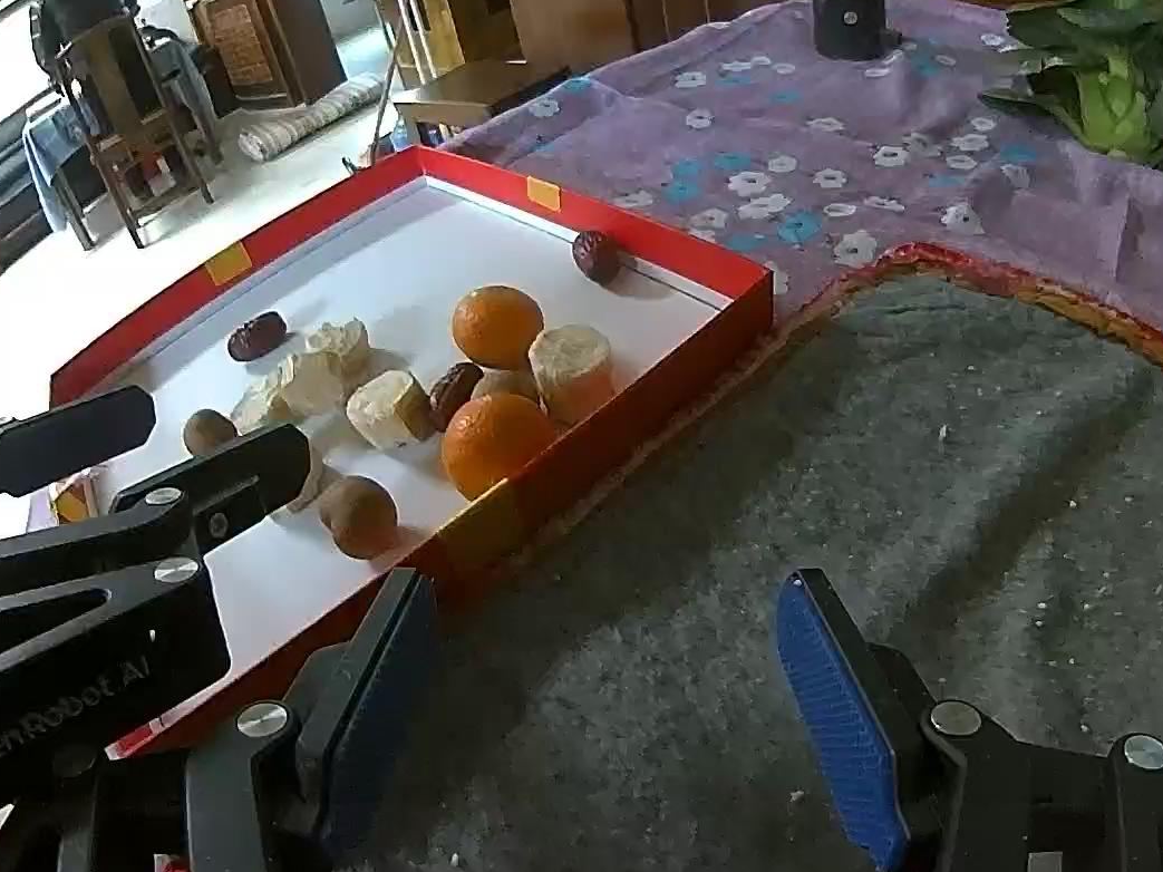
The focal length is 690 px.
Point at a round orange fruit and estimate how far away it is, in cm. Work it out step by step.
Position in the image: (500, 323)
Edge pixels: (478, 364), (512, 288)
Size in pixels = sqrt((512 - 478)**2 + (364 - 288)**2) = 83 px
True size ~ 3.0 cm
Depth = focal length * true size / size in pixels = 690 * 3.0 / 83 = 24.9 cm
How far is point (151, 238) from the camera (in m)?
2.493
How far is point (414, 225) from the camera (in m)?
0.361
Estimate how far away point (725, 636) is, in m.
0.169
